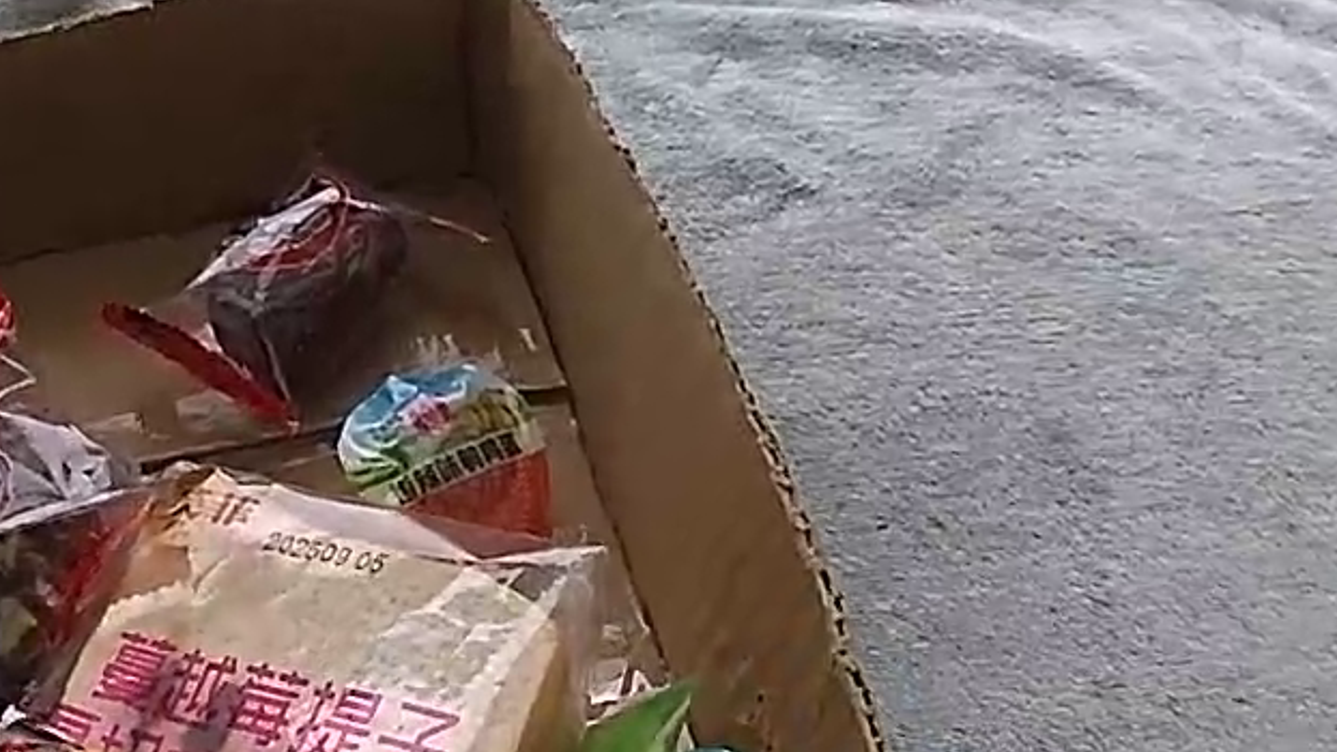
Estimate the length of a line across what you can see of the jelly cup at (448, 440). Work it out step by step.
True size ≈ 4.0 cm
Endpoints: (344, 420), (547, 459)
Apparent size = √((547 - 344)² + (459 - 420)²) = 207 px
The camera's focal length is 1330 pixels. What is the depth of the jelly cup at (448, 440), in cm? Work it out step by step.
Distance = focal length · true size / apparent size = 1330 · 4.0 / 207 = 25.7 cm
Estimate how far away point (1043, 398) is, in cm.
29.0
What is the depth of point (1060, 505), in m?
0.271
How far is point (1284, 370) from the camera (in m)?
0.295
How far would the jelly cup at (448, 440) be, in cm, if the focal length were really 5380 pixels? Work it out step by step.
Distance = focal length · true size / apparent size = 5380 · 4.0 / 207 = 104.0 cm
